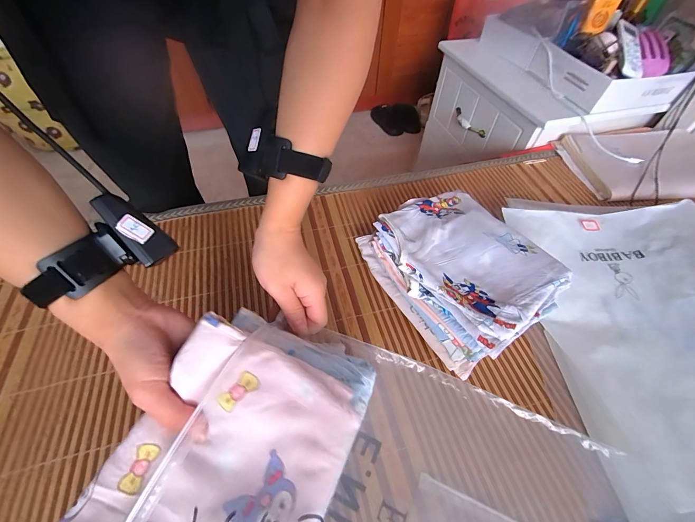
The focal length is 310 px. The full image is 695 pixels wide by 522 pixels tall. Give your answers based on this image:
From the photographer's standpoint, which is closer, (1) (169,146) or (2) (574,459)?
(2) (574,459)

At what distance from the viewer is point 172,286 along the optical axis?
16.49 inches

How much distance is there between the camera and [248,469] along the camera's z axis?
227 millimetres

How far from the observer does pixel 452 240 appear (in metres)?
0.39

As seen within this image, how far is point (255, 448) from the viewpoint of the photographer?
231mm

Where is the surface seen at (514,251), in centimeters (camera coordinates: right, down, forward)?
(20.6, -1.1, 37.8)

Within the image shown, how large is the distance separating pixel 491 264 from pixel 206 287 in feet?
1.22

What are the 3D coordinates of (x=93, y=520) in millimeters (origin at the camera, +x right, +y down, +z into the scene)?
(-170, 173, 205)

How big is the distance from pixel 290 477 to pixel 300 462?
1.2 cm

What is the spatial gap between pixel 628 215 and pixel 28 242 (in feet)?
2.42

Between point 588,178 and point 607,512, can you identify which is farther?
point 588,178

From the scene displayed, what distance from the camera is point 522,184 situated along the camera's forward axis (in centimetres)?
57.9

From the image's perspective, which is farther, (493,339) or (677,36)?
(677,36)

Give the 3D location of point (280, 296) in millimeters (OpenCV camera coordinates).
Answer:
(-63, 33, 286)

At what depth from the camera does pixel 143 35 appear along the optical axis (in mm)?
373

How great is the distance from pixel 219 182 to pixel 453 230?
1.31 meters

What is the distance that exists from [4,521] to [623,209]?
0.85 m

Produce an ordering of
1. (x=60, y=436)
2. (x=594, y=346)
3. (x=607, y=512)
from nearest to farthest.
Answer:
(x=607, y=512) < (x=60, y=436) < (x=594, y=346)

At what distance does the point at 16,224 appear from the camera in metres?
0.22

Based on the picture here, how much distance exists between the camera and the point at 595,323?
0.40 m

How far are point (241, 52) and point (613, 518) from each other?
616 millimetres

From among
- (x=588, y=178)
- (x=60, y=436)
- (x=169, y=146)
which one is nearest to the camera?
(x=60, y=436)

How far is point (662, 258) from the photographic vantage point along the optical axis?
439mm
